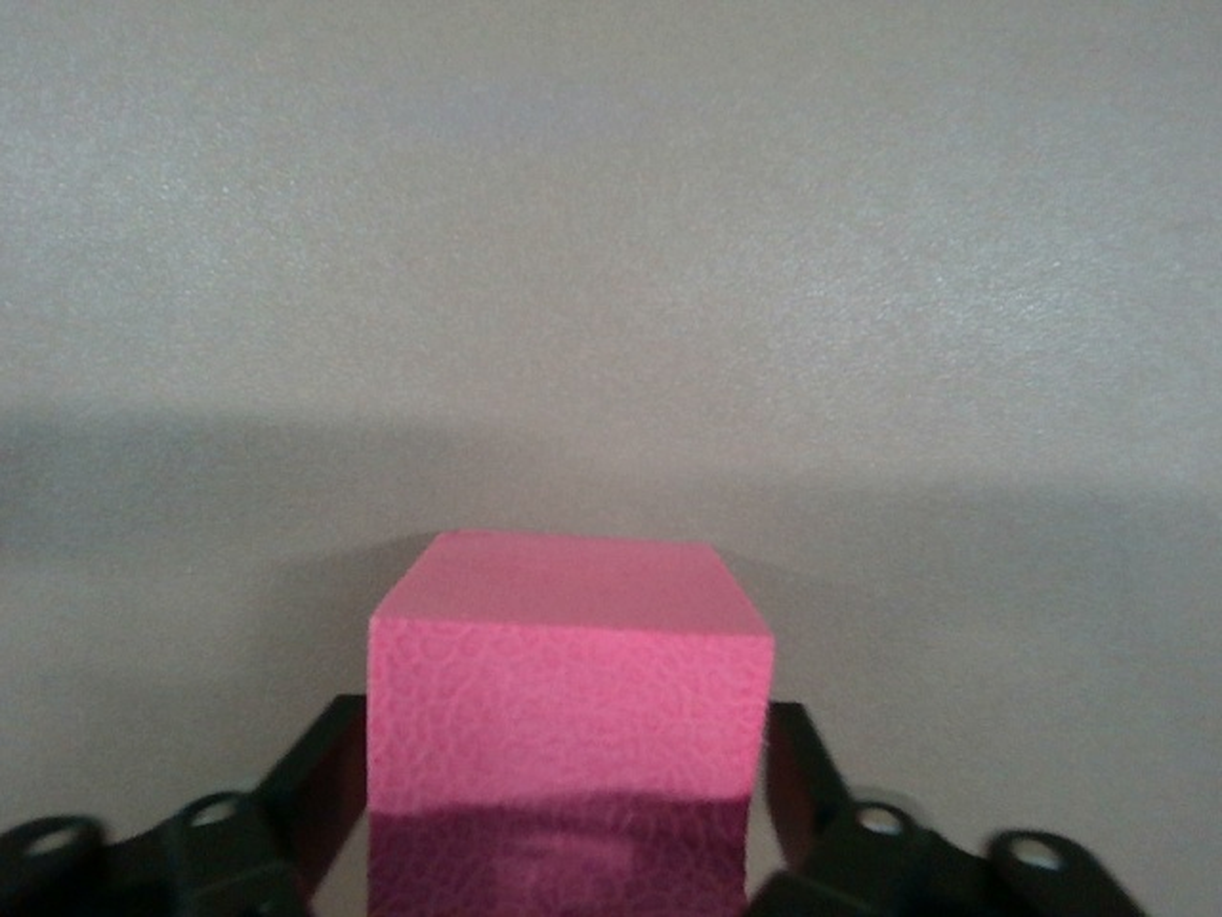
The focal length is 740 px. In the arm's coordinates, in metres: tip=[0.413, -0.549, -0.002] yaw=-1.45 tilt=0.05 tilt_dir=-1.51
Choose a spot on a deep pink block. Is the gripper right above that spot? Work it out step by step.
Deep pink block: pixel (569, 686)
Where the gripper would land: (570, 746)
Offset right in the picture ≈ 0.002 m
Offset up in the picture ≈ 0.035 m
Picture right, in the arm's axes = (cos(yaw), sin(yaw)) = (cos(-1.45), sin(-1.45)) = (0.121, -0.993)
Picture up, in the arm's axes = (-sin(yaw), cos(yaw)) = (0.993, 0.121)
Move = offset right * picture right + offset up * picture up = 0.002 * (0.121, -0.993) + 0.035 * (0.993, 0.121) = (0.035, 0.002) m
New position = tip + move = (0.413, -0.549) + (0.035, 0.002) = (0.448, -0.547) m
Distance to move = sqrt(0.035^2 + 0.002^2) = 0.035 m
Lined up (within 0.02 m)? 0.035 >= 0.02, so no
